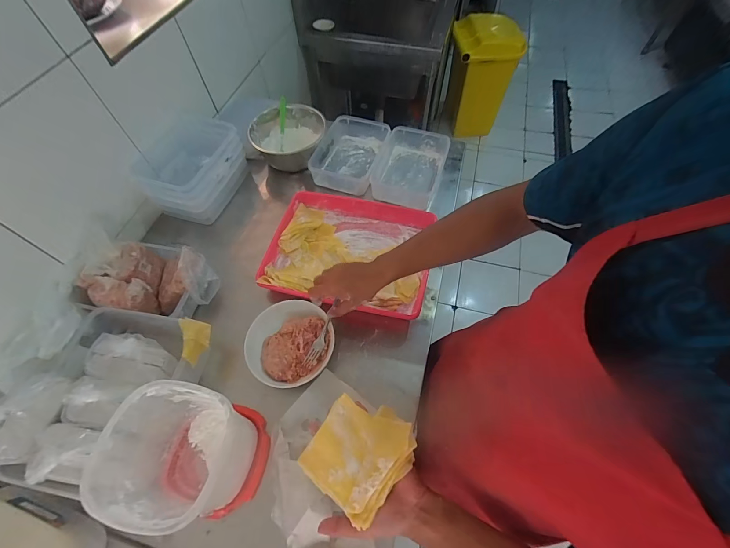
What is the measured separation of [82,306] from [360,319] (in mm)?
560

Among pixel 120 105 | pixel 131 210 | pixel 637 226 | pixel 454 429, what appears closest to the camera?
pixel 637 226

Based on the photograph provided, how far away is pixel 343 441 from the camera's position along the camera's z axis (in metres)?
0.458

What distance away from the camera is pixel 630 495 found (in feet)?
0.625

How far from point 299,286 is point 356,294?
201mm

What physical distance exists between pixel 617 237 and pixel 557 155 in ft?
7.499

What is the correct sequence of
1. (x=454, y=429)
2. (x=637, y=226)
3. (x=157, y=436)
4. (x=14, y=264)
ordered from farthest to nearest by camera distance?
(x=14, y=264), (x=157, y=436), (x=454, y=429), (x=637, y=226)

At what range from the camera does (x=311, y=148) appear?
0.895m

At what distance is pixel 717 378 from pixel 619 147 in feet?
0.622

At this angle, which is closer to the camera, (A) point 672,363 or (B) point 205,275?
(A) point 672,363

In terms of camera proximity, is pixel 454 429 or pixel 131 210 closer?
pixel 454 429

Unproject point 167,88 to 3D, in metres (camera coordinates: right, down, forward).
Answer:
(-0.492, -0.463, 0.811)

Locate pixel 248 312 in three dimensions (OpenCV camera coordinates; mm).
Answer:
(-289, 95, 804)

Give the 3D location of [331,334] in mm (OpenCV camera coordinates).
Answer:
(-67, 120, 647)

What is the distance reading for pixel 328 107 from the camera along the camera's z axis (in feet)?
5.696

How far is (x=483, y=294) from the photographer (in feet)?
5.745

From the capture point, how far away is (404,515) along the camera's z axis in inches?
15.38

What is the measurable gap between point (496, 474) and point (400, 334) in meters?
0.356

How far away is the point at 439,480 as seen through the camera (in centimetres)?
51.4

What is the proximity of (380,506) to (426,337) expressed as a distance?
339mm

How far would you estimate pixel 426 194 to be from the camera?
2.775 ft

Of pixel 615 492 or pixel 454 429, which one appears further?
pixel 454 429

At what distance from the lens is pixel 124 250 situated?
26.98 inches
